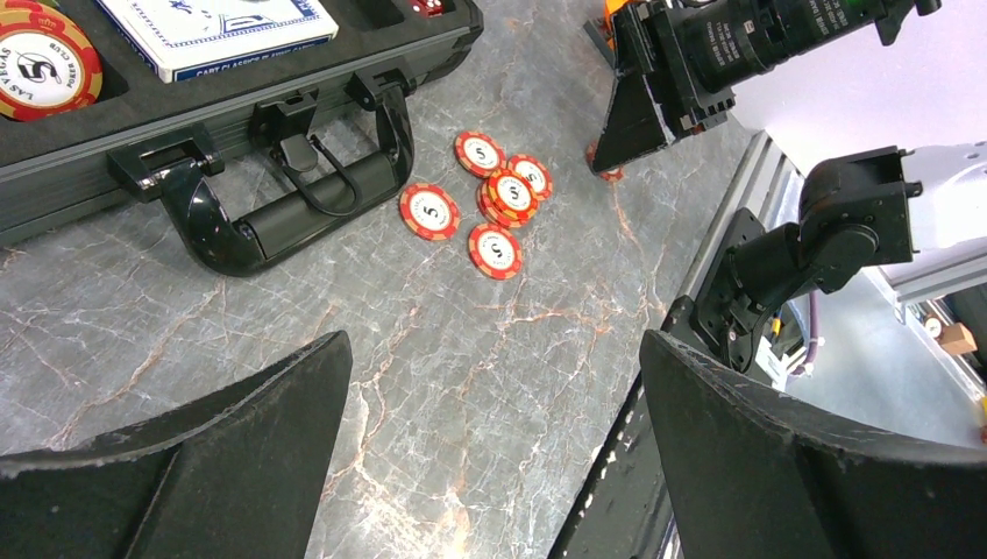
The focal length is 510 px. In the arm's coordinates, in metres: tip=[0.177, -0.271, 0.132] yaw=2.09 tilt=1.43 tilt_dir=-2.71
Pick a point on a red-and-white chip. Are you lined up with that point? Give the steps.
Red-and-white chip: pixel (430, 210)
Spot straight below the gripper: (367, 430)
Offset right in the image ~ 0.021 m
Offset up in the image ~ 0.135 m
Image right, in the arm's axes = (cos(yaw), sin(yaw)) = (cos(2.09), sin(2.09)) = (-0.496, 0.868)
Image up, in the arm's axes = (-sin(yaw), cos(yaw)) = (-0.868, -0.496)
Move = offset right * image right + offset up * image up = 0.021 * (-0.496, 0.868) + 0.135 * (-0.868, -0.496) = (-0.128, -0.049) m
New position = tip + move = (0.177, -0.271) + (-0.128, -0.049) = (0.049, -0.320) m
Length of the move = sqrt((-0.128)**2 + (-0.049)**2) = 0.137 m
Lined up (within 0.02 m)? 0.137 >= 0.02, so no
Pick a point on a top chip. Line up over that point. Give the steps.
Top chip: pixel (481, 156)
Spot straight below the gripper: (367, 430)
Offset right in the image ~ 0.053 m
Offset up in the image ~ 0.192 m
Image right, in the arm's axes = (cos(yaw), sin(yaw)) = (cos(2.09), sin(2.09)) = (-0.496, 0.868)
Image up, in the arm's axes = (-sin(yaw), cos(yaw)) = (-0.868, -0.496)
Move = offset right * image right + offset up * image up = 0.053 * (-0.496, 0.868) + 0.192 * (-0.868, -0.496) = (-0.193, -0.049) m
New position = tip + move = (0.177, -0.271) + (-0.193, -0.049) = (-0.016, -0.320) m
Length of the move = sqrt((-0.193)**2 + (-0.049)**2) = 0.199 m
Lined up to begin with (within 0.02 m)? 0.199 >= 0.02, so no
